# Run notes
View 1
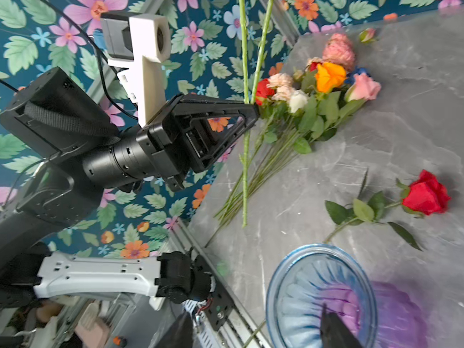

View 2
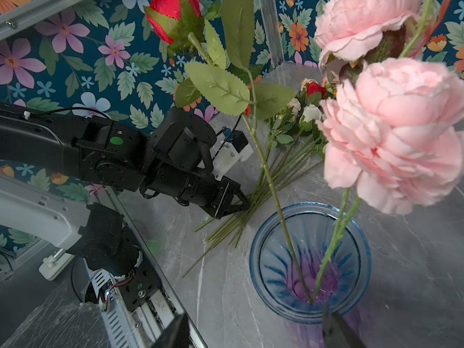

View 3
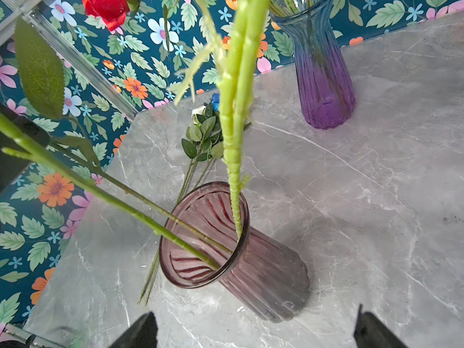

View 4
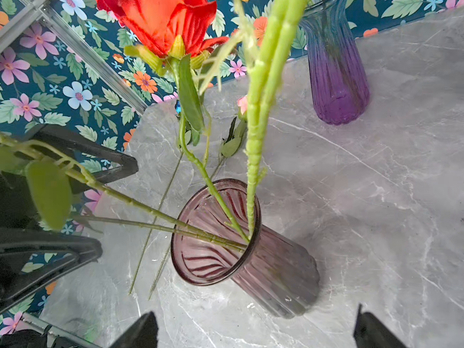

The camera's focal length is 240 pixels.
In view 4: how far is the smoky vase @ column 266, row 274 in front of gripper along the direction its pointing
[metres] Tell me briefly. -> 0.123 m.
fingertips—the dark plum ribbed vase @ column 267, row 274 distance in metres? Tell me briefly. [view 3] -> It's 0.177 m.
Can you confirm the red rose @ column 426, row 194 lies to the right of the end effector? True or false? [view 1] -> True
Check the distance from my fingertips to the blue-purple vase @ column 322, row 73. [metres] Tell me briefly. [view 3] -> About 0.406 m.
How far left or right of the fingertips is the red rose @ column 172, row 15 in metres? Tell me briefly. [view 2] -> That's 0.076 m to the left.
